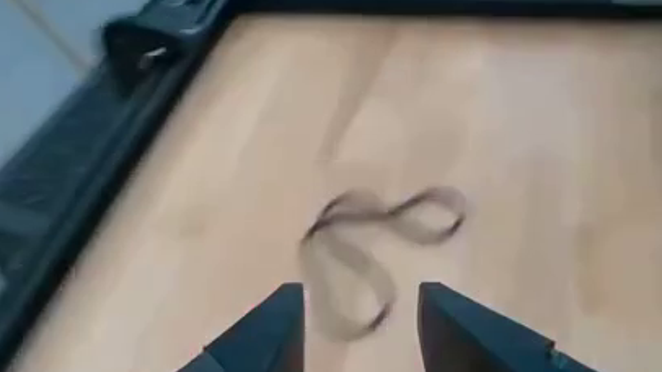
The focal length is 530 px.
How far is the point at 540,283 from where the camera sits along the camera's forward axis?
0.250 meters

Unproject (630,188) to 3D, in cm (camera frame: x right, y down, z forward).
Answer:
(15.7, 0.2, 28.1)

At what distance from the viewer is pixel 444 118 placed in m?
0.336

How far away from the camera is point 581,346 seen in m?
0.226

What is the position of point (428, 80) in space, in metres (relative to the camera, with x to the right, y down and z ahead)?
(0.065, -0.070, 0.363)

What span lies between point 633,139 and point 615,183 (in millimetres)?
37

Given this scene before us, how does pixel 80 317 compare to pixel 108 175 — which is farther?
pixel 108 175

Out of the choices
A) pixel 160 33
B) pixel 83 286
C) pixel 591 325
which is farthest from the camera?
pixel 160 33

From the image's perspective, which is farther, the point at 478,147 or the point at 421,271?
the point at 478,147

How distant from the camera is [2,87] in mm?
1962

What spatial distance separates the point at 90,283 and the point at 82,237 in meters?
0.031

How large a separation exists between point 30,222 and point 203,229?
106mm

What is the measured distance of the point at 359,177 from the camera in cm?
31.2

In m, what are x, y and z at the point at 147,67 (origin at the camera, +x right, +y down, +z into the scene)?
(-0.141, -0.090, 0.406)

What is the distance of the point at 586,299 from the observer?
0.791 feet

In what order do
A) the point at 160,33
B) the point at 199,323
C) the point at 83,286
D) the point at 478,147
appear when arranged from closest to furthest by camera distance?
the point at 199,323 → the point at 83,286 → the point at 478,147 → the point at 160,33

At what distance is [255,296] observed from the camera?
0.867ft

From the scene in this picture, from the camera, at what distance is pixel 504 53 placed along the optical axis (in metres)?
0.372

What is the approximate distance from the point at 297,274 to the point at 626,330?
15.3 centimetres

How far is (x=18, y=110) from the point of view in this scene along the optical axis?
6.059ft

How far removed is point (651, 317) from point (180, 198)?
0.832 ft

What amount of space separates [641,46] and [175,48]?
0.325 meters

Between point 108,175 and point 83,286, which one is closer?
point 83,286
